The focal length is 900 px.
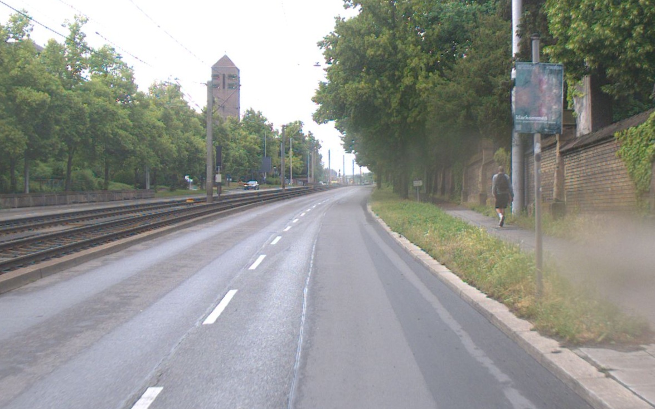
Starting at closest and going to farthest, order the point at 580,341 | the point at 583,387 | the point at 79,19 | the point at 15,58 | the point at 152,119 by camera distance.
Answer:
the point at 583,387
the point at 580,341
the point at 15,58
the point at 79,19
the point at 152,119

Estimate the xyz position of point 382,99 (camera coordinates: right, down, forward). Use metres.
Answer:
(3.33, -6.16, 54.83)

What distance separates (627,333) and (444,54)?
49458 mm

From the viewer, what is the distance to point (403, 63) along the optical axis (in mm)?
55502

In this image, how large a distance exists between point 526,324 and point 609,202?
11.0 meters

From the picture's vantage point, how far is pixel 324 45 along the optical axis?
5715 centimetres

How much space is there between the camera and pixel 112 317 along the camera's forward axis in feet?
35.4

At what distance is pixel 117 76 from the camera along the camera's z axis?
78254mm

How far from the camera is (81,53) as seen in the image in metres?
68.1

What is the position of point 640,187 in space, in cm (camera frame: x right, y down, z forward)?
(592, -30, 1683)

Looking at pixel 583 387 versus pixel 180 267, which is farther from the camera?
pixel 180 267

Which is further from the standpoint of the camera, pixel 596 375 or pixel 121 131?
pixel 121 131

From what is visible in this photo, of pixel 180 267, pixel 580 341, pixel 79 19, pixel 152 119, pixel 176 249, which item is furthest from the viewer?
pixel 152 119

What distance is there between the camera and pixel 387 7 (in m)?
56.3

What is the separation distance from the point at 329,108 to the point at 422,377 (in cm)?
5291

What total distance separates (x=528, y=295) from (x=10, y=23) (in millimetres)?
54046

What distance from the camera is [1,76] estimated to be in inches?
2250

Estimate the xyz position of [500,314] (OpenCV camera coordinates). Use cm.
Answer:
(197, 119, 1020)

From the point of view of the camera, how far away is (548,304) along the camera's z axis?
9843 millimetres

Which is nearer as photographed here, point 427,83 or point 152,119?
point 427,83

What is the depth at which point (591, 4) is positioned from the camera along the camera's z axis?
19682mm

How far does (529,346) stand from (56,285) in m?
8.08

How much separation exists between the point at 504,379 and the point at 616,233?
39.9 feet
